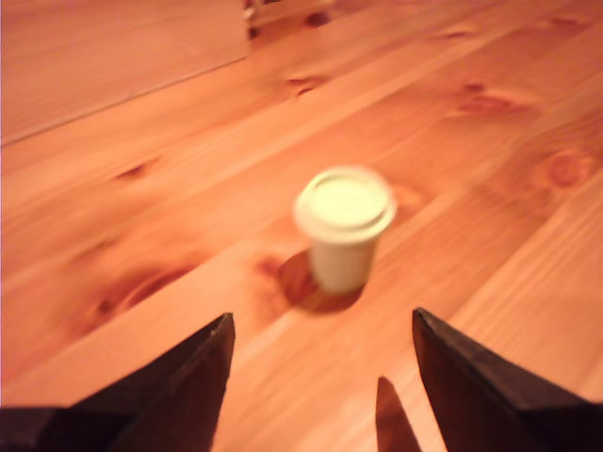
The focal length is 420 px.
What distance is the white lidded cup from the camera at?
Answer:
15.2 centimetres
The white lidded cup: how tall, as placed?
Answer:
4.3 centimetres
